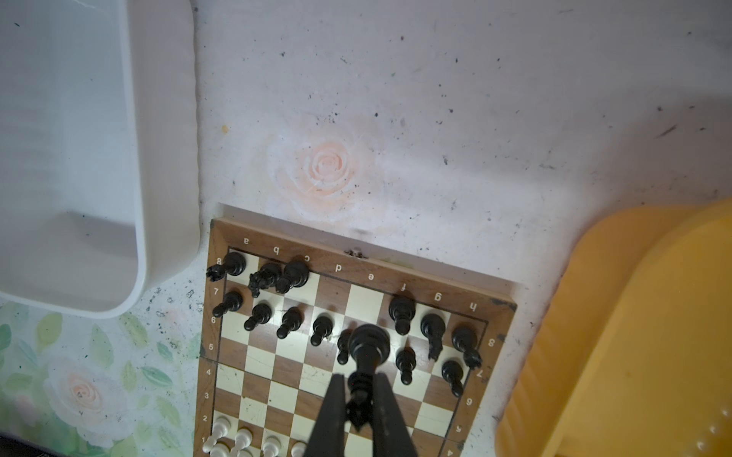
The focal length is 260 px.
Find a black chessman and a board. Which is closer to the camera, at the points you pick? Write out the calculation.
Black chessman: pixel (232, 265), depth ≈ 19.9 cm
Board: pixel (263, 376), depth ≈ 22.6 cm
Compare the depths: 19.9 < 22.6
Closer to the camera: black chessman
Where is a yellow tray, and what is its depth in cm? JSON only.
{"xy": [623, 387], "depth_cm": 19.1}
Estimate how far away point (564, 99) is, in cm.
16.5
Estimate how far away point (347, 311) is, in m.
0.201
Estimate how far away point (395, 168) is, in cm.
18.9
